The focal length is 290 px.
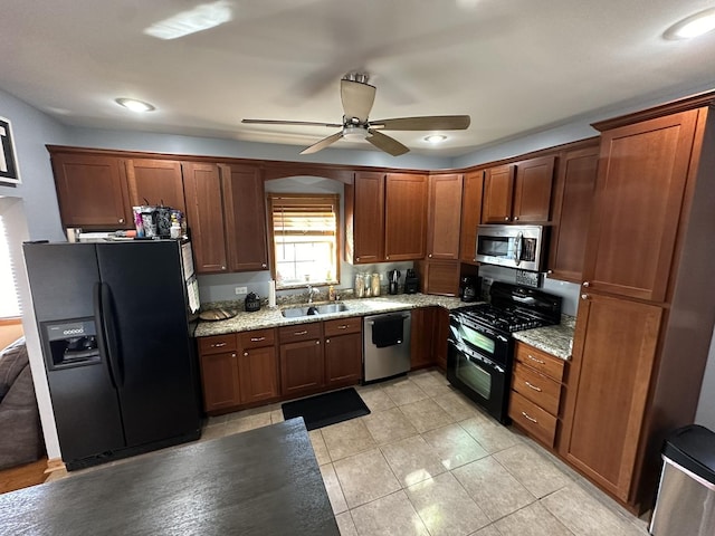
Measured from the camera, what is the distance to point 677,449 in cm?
162

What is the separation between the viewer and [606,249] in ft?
6.14

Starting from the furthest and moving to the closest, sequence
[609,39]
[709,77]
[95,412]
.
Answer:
[95,412] → [709,77] → [609,39]

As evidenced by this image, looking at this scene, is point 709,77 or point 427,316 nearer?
point 709,77

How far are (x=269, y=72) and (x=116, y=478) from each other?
2097 mm

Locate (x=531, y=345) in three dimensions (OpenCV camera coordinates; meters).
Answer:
(1.42, 0.63, 2.37)

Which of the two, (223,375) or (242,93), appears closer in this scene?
(242,93)

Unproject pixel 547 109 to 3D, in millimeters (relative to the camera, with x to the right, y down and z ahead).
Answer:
(1487, -1234, 2270)

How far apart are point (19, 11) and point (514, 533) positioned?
3.58 meters

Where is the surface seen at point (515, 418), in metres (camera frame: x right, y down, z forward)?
(1.40, 1.33, 2.57)

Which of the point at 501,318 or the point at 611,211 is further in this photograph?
the point at 501,318

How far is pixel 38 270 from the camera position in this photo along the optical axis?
203 cm

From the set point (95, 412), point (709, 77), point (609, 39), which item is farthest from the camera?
point (95, 412)

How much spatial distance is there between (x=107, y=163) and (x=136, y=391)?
194 centimetres

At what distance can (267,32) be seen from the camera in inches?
53.1

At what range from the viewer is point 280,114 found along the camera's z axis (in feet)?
7.61

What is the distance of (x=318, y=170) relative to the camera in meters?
3.20

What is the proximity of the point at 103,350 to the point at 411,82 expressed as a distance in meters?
2.88

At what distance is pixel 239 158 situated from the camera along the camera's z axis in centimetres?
296

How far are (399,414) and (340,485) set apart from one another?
36.9 inches

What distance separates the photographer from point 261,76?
1.74m

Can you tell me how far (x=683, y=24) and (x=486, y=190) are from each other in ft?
6.06

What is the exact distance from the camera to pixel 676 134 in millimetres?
1542
